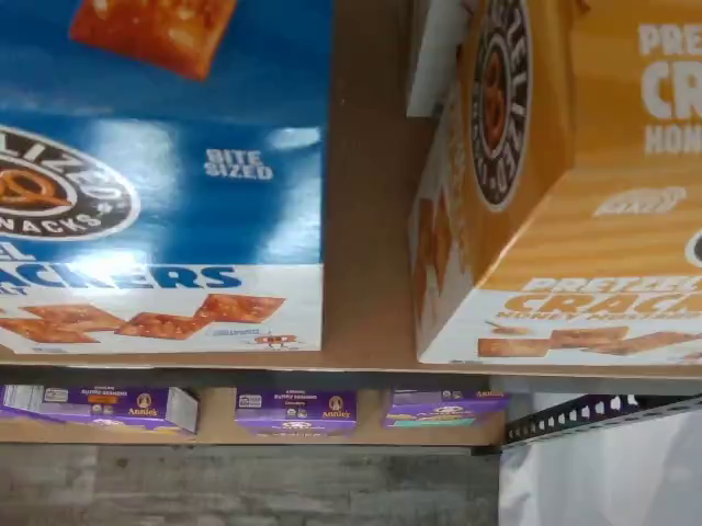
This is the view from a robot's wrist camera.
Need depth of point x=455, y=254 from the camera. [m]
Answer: 0.217
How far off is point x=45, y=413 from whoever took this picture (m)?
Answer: 0.741
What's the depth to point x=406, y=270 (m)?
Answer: 0.329
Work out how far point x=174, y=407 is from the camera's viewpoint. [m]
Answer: 0.793
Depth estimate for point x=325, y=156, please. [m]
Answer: 0.130
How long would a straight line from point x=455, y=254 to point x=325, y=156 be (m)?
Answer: 0.097
